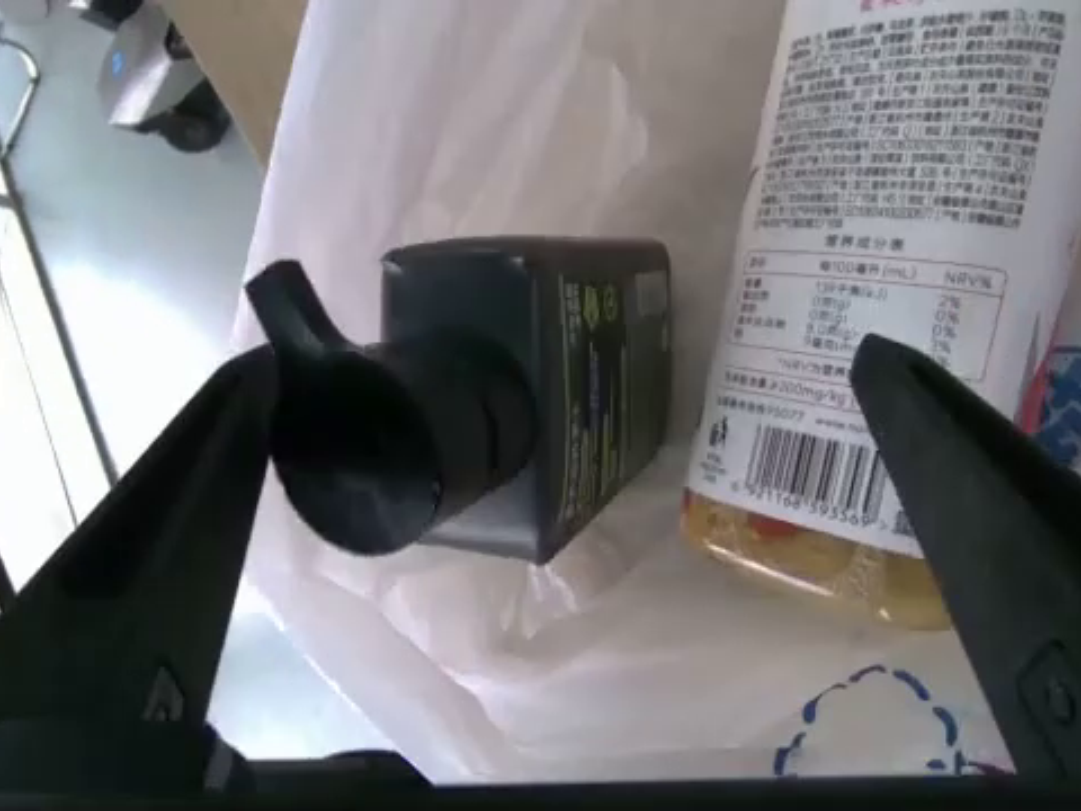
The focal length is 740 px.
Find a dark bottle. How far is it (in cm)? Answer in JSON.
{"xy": [467, 431], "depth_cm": 10.9}
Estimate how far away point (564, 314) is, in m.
0.131
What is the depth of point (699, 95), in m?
0.166
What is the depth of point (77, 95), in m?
2.246
